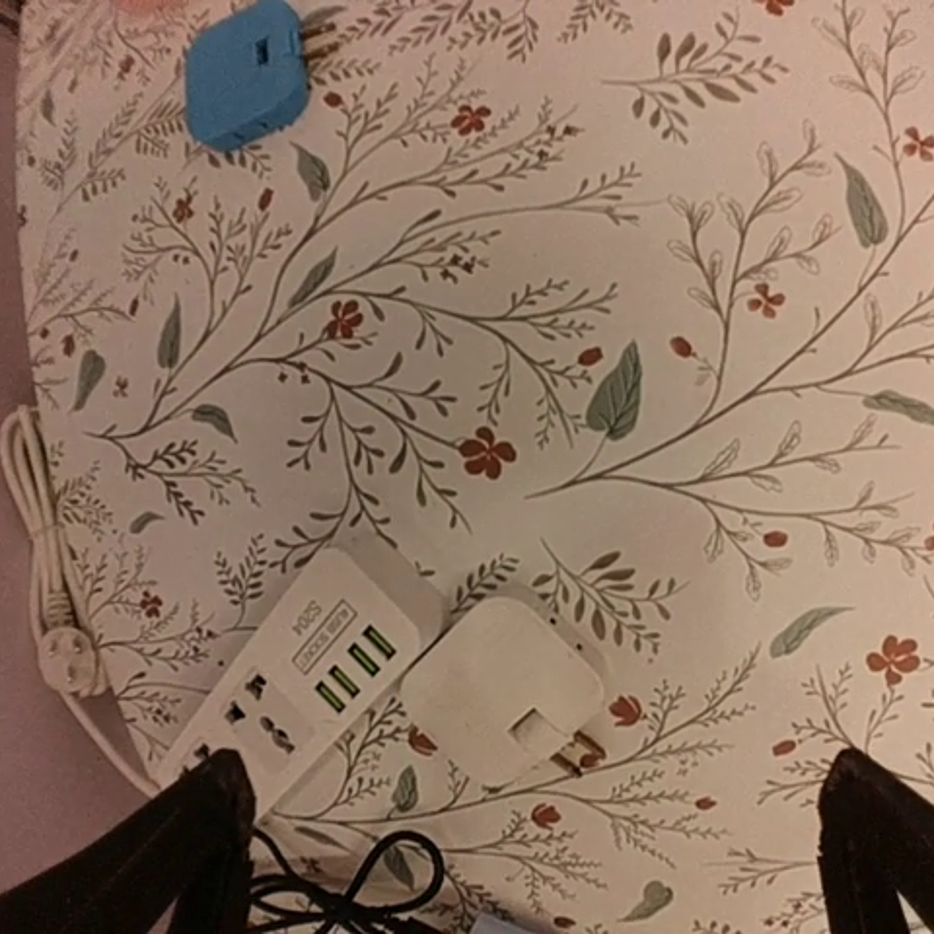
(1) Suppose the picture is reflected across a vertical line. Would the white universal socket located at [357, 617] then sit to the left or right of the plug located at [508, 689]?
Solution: right
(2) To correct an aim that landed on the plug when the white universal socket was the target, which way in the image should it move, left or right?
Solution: left
